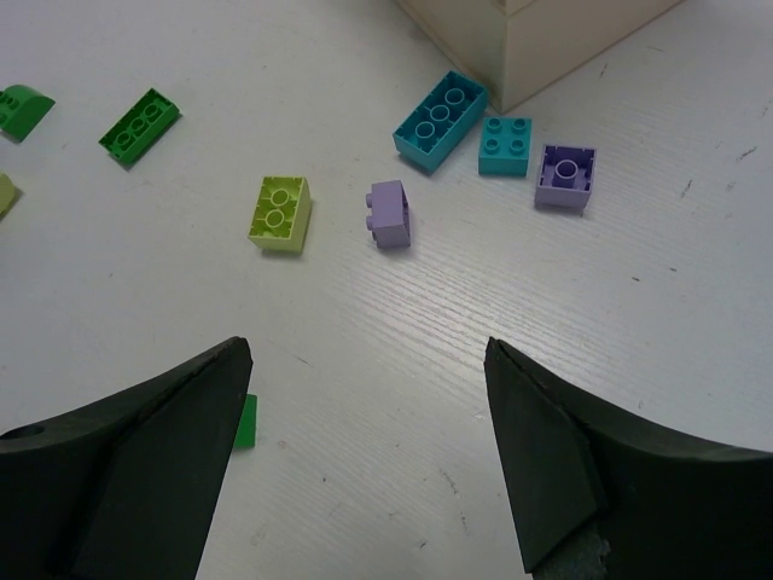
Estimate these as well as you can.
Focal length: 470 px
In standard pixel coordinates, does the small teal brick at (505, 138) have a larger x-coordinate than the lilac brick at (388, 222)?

yes

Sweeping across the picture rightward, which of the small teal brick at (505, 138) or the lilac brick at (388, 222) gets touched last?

the small teal brick

